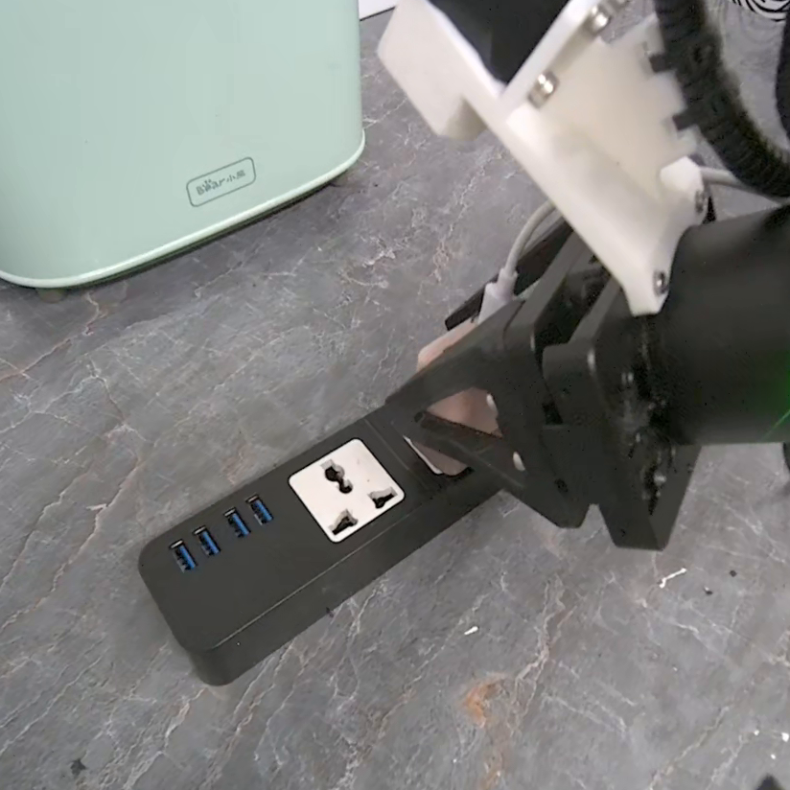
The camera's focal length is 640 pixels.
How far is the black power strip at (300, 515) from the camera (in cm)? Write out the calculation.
Physical size: about 5.6 cm
Endpoints: (268, 471), (354, 591)
Apparent size = sqrt((354 - 268)^2 + (591 - 471)^2) = 148 px
Distance from the camera = focal length * physical size / apparent size = 640 * 5.6 / 148 = 24.2 cm
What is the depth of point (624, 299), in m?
0.16
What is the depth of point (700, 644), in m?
0.26
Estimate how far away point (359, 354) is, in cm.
33.4
